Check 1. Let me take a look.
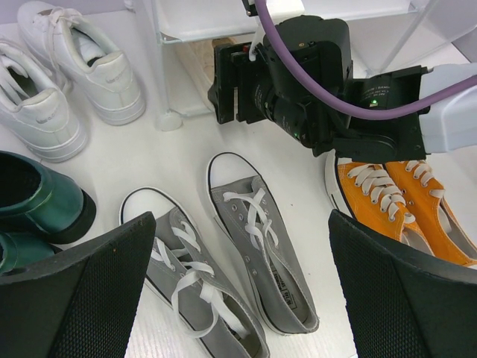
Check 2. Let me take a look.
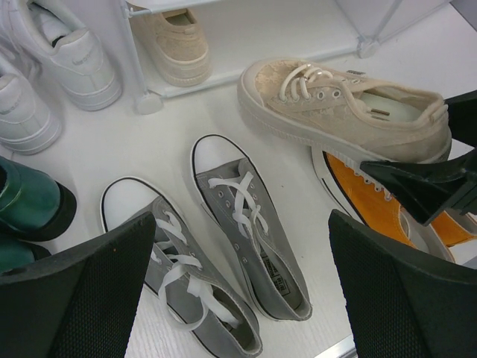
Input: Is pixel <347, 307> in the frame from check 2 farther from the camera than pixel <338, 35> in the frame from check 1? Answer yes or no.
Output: No.
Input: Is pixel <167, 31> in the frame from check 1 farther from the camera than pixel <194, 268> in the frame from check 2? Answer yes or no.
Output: Yes.
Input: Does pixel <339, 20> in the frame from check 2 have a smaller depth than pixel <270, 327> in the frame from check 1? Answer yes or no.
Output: No.
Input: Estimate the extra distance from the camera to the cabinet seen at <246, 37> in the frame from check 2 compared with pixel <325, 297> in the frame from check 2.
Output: 5.1 in.
